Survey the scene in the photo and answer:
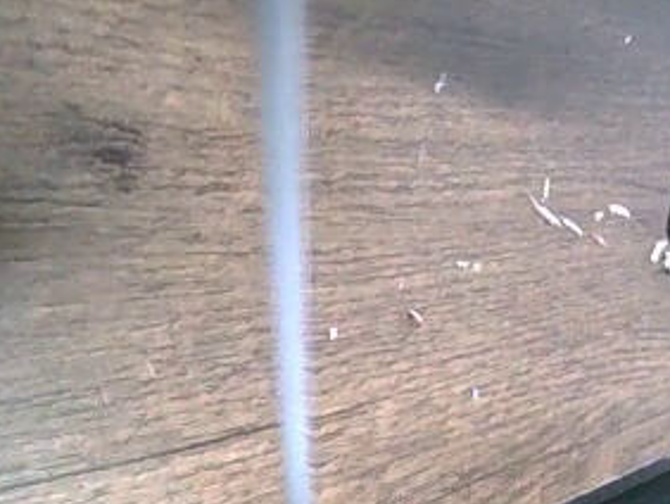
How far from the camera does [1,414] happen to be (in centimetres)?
12.3

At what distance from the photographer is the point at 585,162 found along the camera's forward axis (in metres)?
0.238

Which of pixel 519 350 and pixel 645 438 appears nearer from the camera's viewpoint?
pixel 519 350

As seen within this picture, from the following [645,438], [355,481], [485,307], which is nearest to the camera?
[355,481]

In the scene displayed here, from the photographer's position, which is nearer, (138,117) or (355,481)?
(138,117)

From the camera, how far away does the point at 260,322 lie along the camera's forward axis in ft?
0.521

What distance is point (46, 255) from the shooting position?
0.127 metres

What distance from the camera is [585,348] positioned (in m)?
0.248

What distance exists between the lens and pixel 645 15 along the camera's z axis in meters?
0.255

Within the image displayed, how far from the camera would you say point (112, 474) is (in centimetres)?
13.7

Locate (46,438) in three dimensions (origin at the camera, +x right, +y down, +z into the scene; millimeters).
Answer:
(-41, 26, 128)

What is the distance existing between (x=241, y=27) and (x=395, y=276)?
59mm

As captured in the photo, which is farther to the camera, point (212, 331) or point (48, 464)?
point (212, 331)

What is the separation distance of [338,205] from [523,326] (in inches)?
2.91

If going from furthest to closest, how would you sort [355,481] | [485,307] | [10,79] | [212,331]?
1. [485,307]
2. [355,481]
3. [212,331]
4. [10,79]

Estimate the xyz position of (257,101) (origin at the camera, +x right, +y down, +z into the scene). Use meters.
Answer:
(-0.013, -0.024, 0.155)

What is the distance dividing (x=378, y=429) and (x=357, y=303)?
0.027 m

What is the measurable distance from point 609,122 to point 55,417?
0.169 meters

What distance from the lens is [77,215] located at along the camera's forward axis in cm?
13.1

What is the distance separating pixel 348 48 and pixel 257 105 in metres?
0.024

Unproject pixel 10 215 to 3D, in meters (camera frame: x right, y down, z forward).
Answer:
(-0.043, -0.005, 0.123)

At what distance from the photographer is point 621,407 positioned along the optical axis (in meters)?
0.269

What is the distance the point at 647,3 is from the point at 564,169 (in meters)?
0.058
